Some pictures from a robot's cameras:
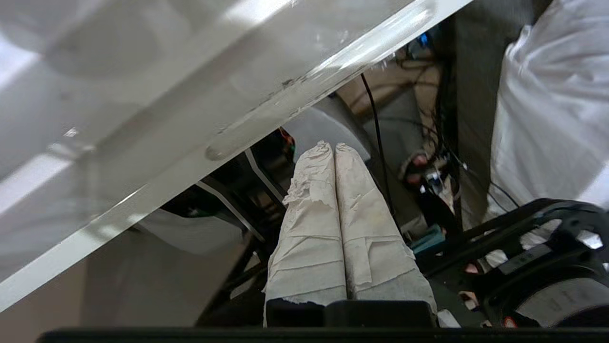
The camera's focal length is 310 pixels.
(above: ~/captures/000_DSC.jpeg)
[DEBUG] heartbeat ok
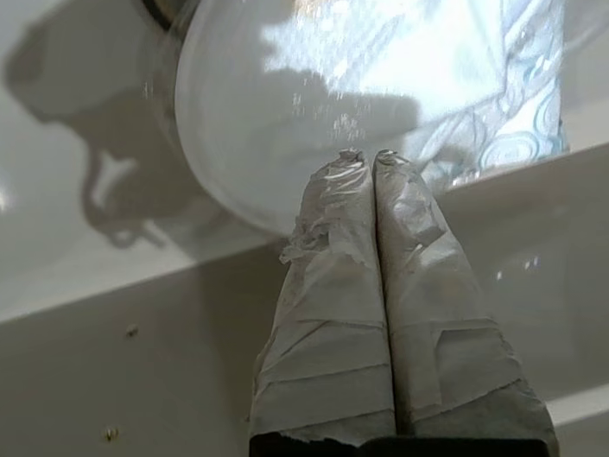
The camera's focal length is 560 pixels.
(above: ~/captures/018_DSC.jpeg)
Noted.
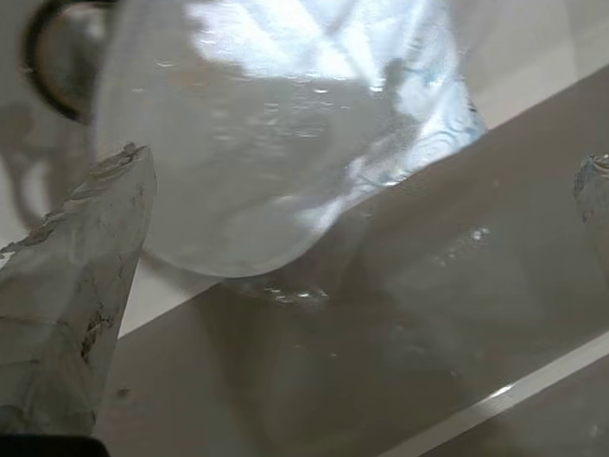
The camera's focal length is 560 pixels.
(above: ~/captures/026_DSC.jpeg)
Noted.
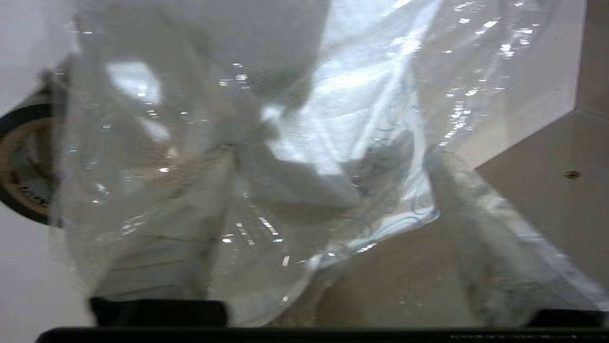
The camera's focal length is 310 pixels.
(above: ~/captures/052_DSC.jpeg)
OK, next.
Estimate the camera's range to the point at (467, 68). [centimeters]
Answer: 16.8
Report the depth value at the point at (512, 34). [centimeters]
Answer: 15.8
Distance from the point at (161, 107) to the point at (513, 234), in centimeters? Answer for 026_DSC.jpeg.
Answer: 18.0
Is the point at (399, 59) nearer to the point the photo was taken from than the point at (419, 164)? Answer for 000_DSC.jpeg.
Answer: yes
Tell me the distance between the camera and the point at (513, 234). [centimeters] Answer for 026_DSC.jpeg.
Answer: 27.8
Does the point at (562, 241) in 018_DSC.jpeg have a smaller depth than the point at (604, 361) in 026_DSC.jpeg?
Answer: no
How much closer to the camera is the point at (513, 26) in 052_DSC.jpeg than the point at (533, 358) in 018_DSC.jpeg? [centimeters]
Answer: 7.3
